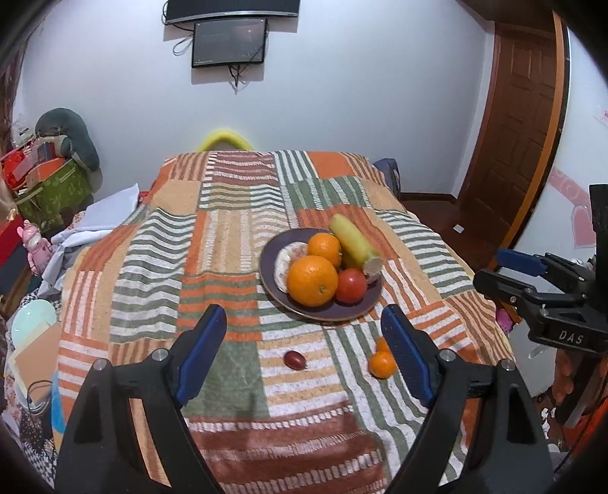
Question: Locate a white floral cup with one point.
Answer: This photo doesn't show any white floral cup.

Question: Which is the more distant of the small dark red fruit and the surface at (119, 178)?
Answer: My answer is the surface at (119, 178).

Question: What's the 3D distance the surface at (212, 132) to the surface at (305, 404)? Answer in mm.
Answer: About 1406 mm apart.

